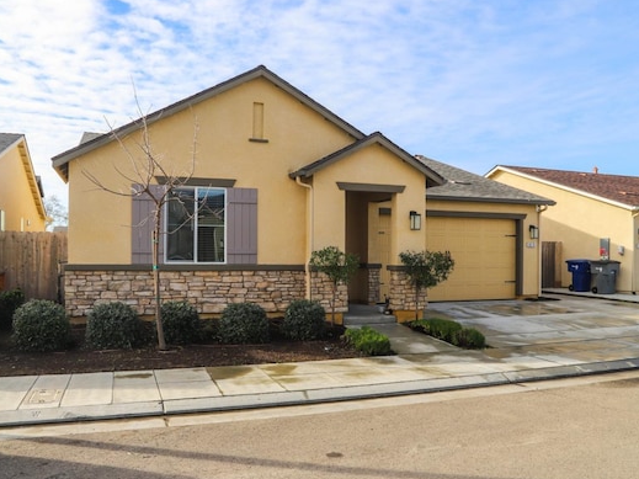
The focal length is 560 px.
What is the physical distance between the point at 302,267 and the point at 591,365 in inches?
230

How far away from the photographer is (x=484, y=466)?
192 inches

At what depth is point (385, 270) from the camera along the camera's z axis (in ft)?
45.4

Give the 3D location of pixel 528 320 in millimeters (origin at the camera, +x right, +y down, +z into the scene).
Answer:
(4876, 1892, 12841)

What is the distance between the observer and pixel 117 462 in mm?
5021

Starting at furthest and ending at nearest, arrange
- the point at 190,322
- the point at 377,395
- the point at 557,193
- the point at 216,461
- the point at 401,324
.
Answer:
1. the point at 557,193
2. the point at 401,324
3. the point at 190,322
4. the point at 377,395
5. the point at 216,461

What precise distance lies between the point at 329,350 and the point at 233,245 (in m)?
3.22

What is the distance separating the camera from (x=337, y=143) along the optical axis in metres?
12.6

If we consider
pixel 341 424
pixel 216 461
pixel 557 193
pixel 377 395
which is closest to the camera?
pixel 216 461

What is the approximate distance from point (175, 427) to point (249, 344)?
4.16m

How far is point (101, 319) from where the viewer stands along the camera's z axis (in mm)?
9545

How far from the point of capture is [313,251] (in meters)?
11.5

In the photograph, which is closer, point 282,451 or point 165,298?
point 282,451

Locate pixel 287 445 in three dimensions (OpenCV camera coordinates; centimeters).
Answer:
(-31, 203, 549)

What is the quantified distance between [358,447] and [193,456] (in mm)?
1565

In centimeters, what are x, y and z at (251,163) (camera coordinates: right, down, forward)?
(-144, -163, 1187)

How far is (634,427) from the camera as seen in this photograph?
593 centimetres

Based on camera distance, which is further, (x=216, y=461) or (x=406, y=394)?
(x=406, y=394)

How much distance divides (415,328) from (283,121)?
527 cm

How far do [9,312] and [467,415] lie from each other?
32.4 feet

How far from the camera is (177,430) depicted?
5.97 metres

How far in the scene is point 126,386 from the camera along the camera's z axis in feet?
24.4

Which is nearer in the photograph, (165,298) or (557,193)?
(165,298)
